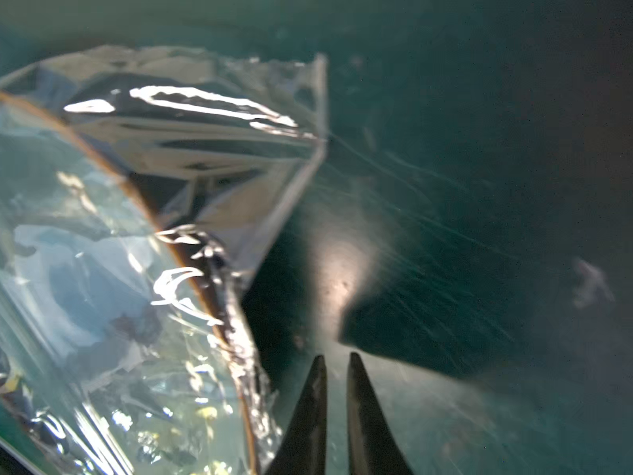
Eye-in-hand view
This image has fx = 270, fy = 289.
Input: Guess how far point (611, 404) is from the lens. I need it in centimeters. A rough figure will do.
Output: 7 cm
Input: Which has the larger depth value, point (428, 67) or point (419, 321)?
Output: Point (419, 321)
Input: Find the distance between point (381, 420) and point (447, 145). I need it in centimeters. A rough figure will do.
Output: 7 cm
